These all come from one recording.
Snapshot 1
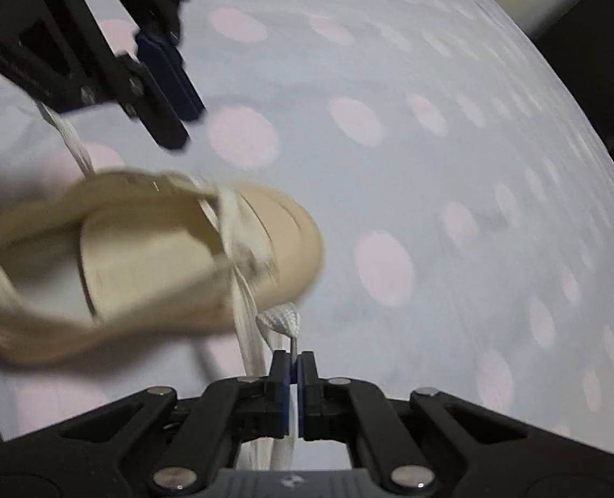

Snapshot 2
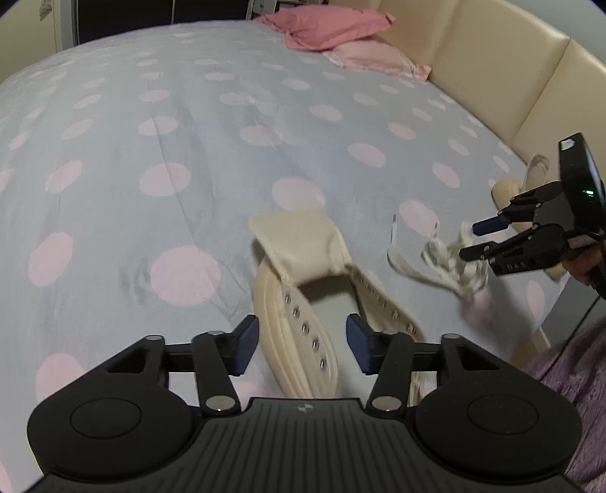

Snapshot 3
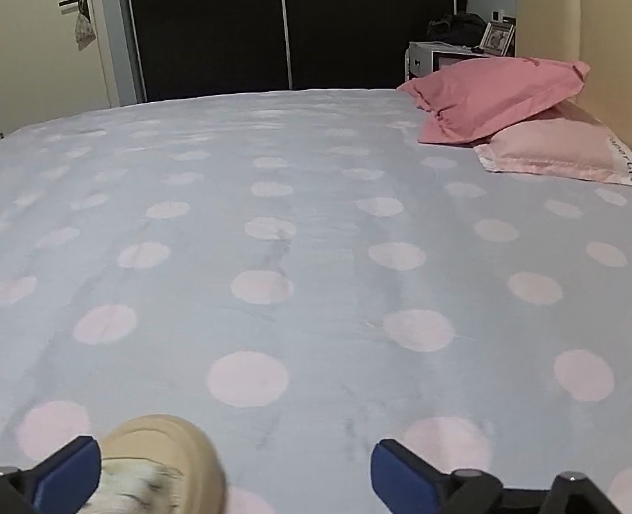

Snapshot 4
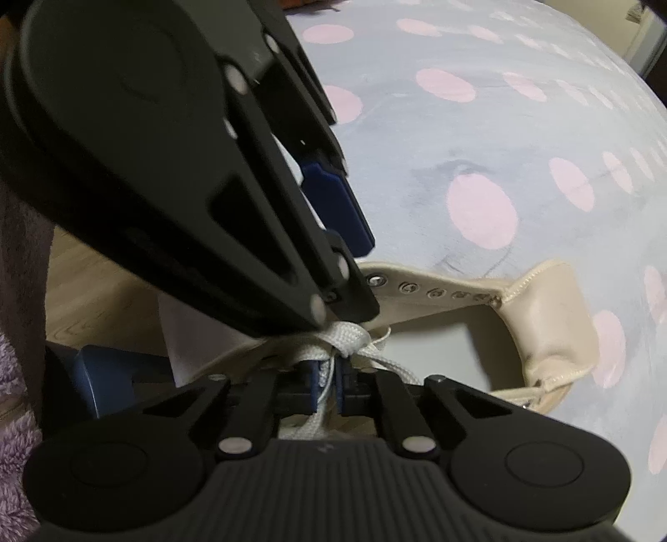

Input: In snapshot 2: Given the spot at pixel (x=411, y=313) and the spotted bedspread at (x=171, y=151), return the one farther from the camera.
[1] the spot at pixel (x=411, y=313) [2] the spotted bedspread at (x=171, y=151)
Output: [2] the spotted bedspread at (x=171, y=151)
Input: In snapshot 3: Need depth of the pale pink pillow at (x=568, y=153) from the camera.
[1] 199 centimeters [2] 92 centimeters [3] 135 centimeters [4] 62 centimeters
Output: [2] 92 centimeters
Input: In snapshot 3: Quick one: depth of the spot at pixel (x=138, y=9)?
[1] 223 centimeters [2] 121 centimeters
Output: [1] 223 centimeters
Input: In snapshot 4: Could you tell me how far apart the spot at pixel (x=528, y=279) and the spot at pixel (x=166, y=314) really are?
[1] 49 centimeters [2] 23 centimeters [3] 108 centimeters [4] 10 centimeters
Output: [2] 23 centimeters
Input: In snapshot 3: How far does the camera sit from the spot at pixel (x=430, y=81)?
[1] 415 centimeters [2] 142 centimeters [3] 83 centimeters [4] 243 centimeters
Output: [2] 142 centimeters
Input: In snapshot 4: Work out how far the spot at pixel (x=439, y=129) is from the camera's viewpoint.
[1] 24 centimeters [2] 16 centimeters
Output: [1] 24 centimeters
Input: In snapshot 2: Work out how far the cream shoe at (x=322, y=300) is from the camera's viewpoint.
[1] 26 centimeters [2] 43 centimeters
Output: [1] 26 centimeters
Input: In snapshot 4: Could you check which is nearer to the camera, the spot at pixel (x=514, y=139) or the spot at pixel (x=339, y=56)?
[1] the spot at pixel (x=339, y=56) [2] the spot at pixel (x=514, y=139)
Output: [2] the spot at pixel (x=514, y=139)
